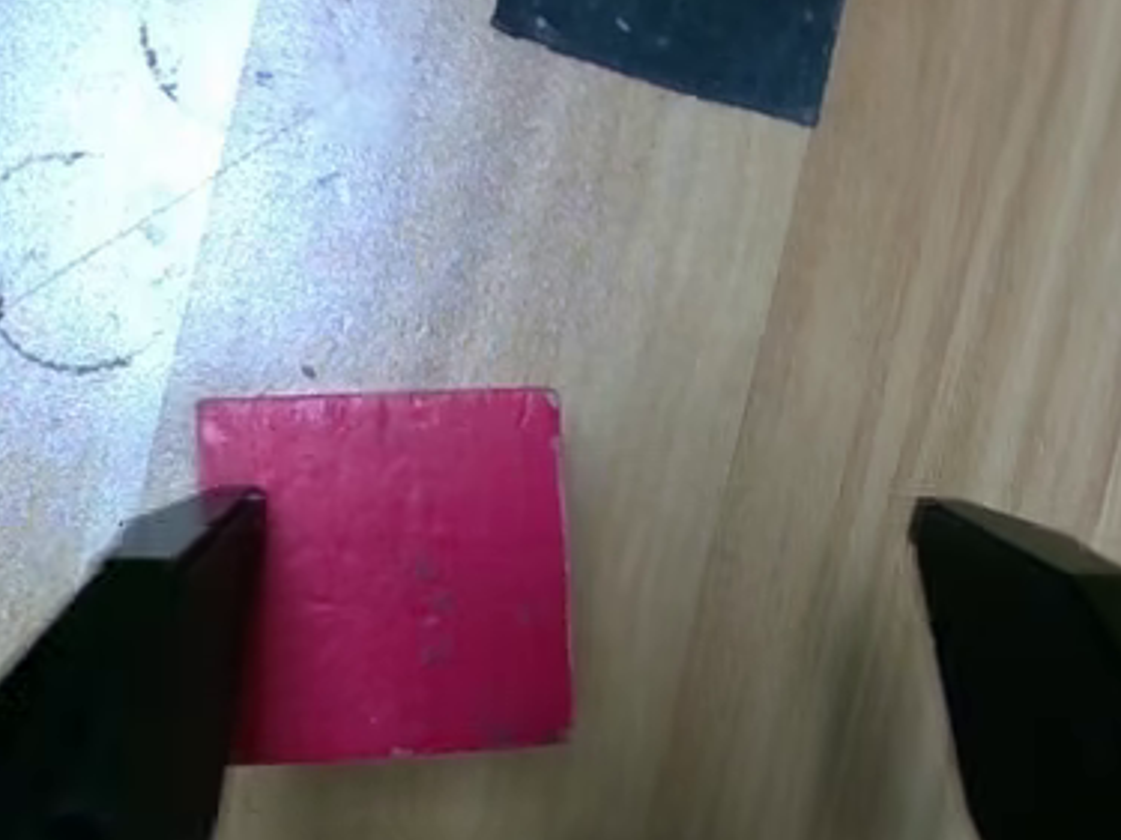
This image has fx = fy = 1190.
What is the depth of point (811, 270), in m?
0.163
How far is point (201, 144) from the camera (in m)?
0.157
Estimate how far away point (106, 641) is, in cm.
9.3
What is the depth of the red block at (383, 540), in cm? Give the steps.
True size: about 4.1 cm
Opposite edges: (377, 396), (393, 754)
Size in the image = sqrt((393 - 377)^2 + (754 - 396)^2) = 358 px
Distance = focal length * true size / size in the image = 1190 * 4.1 / 358 = 13.6 cm
